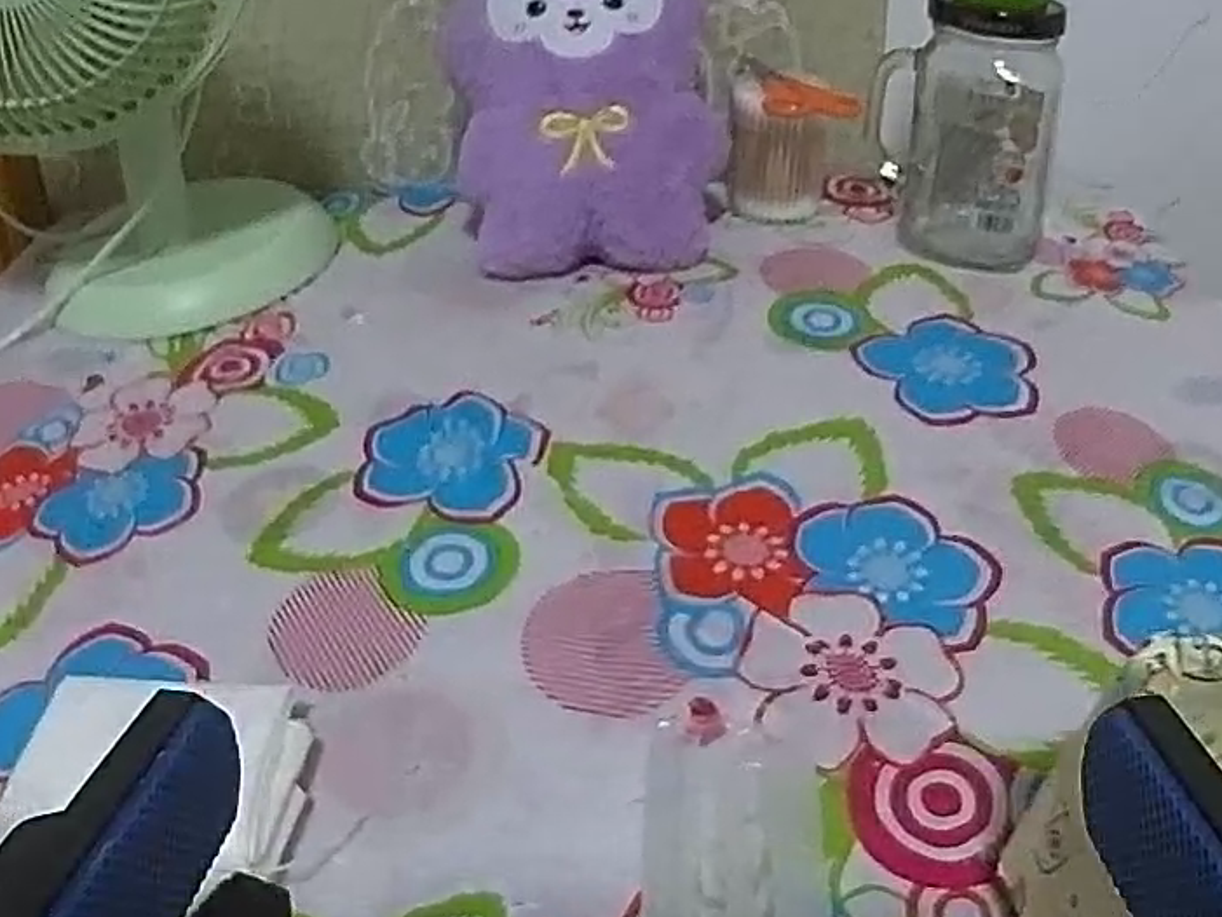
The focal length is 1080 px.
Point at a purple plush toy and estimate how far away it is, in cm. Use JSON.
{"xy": [574, 32], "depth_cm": 52.2}
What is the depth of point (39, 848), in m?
0.078
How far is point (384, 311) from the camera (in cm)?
52.4
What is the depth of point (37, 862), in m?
0.076
